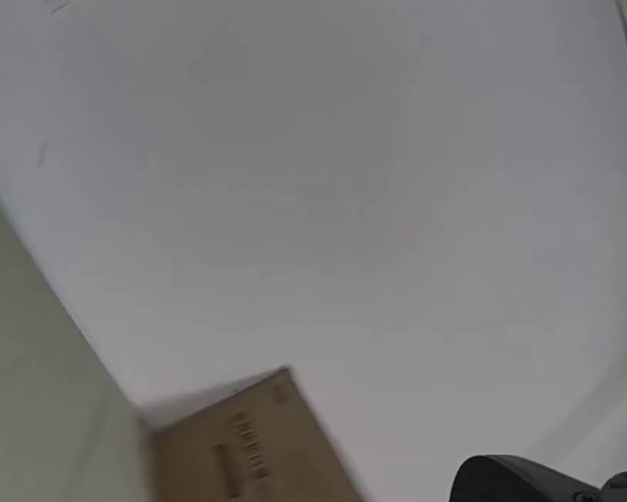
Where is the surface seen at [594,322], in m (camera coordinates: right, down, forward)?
(1.523, 0.372, 2.077)

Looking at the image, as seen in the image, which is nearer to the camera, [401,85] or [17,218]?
[17,218]

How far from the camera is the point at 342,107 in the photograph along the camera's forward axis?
1213 millimetres

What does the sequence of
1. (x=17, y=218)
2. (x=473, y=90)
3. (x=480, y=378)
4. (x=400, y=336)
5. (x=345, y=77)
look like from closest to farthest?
(x=17, y=218)
(x=345, y=77)
(x=473, y=90)
(x=400, y=336)
(x=480, y=378)

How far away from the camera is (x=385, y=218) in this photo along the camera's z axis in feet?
4.51

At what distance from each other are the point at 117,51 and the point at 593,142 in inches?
74.33

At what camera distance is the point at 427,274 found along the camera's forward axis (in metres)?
1.51

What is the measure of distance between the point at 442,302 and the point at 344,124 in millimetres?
747

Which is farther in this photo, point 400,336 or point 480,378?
point 480,378

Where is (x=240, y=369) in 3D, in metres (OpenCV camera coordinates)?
(-0.223, 0.375, 1.344)

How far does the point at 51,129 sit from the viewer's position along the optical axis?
2.993ft

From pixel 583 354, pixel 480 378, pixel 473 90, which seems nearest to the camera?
pixel 473 90

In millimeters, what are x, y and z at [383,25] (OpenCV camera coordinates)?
(231, -652, 1191)

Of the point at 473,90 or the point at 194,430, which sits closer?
the point at 194,430

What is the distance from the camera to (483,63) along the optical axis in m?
1.37

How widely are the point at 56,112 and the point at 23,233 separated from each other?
32.7 cm

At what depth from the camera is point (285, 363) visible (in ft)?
4.60

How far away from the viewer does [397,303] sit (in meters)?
1.50

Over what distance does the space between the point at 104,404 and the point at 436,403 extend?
1302 millimetres

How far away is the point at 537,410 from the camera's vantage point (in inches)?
85.55

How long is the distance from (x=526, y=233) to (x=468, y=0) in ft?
2.92

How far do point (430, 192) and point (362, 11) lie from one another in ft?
1.96

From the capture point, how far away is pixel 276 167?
1186mm
